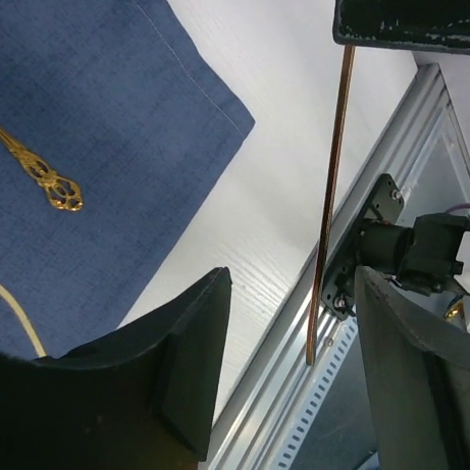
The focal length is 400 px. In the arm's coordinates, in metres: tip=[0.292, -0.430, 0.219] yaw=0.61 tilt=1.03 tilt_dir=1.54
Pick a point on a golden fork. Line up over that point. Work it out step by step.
Golden fork: at (62, 190)
Where the gripper would land: (104, 232)
Error right in the picture ≈ -0.026 m
Error up in the picture ≈ 0.031 m
Picture right, in the arm's axes = (cos(yaw), sin(yaw)) = (cos(0.61), sin(0.61)) = (0.820, 0.573)
Picture up, in the arm's axes = (-sin(yaw), cos(yaw)) = (-0.573, 0.820)
Move = error right × picture right + error up × picture up = -0.026 × (0.820, 0.573) + 0.031 × (-0.573, 0.820) = (-0.039, 0.011) m
Target = tip + move = (0.292, -0.430) + (-0.039, 0.011) = (0.253, -0.419) m
Distance to move = √((-0.039)² + 0.011²) = 0.041 m
Lined up before moving (within 0.02 m)? 0.041 ≥ 0.02, so no
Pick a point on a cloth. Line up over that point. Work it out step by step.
Cloth: at (85, 67)
Where the gripper would land: (104, 232)
Error right in the picture ≈ -0.009 m
Error up in the picture ≈ 0.113 m
Picture right, in the arm's axes = (cos(yaw), sin(yaw)) = (cos(0.61), sin(0.61)) = (0.820, 0.573)
Picture up, in the arm's axes = (-sin(yaw), cos(yaw)) = (-0.573, 0.820)
Move = error right × picture right + error up × picture up = -0.009 × (0.820, 0.573) + 0.113 × (-0.573, 0.820) = (-0.072, 0.088) m
Target = tip + move = (0.292, -0.430) + (-0.072, 0.088) = (0.220, -0.342) m
Distance to move = √((-0.072)² + 0.088²) = 0.114 m
Lined up before moving (within 0.02 m)? 0.114 ≥ 0.02, so no
